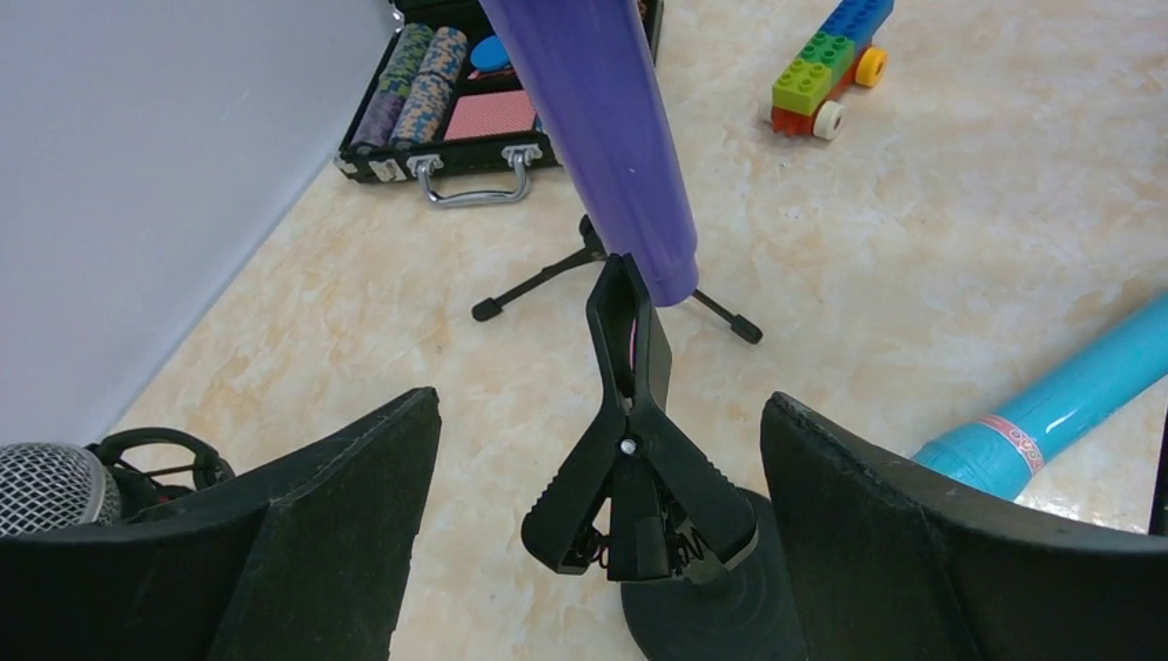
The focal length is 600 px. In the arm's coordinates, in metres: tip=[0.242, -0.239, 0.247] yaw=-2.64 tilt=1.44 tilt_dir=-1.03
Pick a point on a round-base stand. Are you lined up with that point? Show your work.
Round-base stand: pixel (723, 620)
Going straight down, the gripper lands at: (717, 574)
Gap right in the picture ≈ 0.002 m
Gap up in the picture ≈ -0.024 m
Picture right, in the arm's axes = (cos(yaw), sin(yaw)) = (cos(-2.64), sin(-2.64)) = (-0.877, -0.481)
Picture up, in the arm's axes = (-sin(yaw), cos(yaw)) = (0.481, -0.877)
Move = gap right * picture right + gap up * picture up = 0.002 * (-0.877, -0.481) + (-0.024) * (0.481, -0.877) = (-0.013, 0.020) m
Target = tip + move = (0.242, -0.239) + (-0.013, 0.020) = (0.229, -0.219) m
Distance to move = sqrt((-0.013)^2 + 0.020^2) = 0.024 m
Lined up (within 0.02 m)? 0.024 >= 0.02, so no
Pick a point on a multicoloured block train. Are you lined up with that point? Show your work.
Multicoloured block train: pixel (838, 62)
Going straight down, the gripper lands at: (717, 574)
Gap right in the picture ≈ 0.136 m
Gap up in the picture ≈ 0.341 m
Picture right, in the arm's axes = (cos(yaw), sin(yaw)) = (cos(-2.64), sin(-2.64)) = (-0.877, -0.481)
Picture up, in the arm's axes = (-sin(yaw), cos(yaw)) = (0.481, -0.877)
Move = gap right * picture right + gap up * picture up = 0.136 * (-0.877, -0.481) + 0.341 * (0.481, -0.877) = (0.045, -0.364) m
Target = tip + move = (0.242, -0.239) + (0.045, -0.364) = (0.287, -0.603) m
Distance to move = sqrt(0.045^2 + (-0.364)^2) = 0.367 m
Lined up (within 0.02 m)? 0.367 >= 0.02, so no
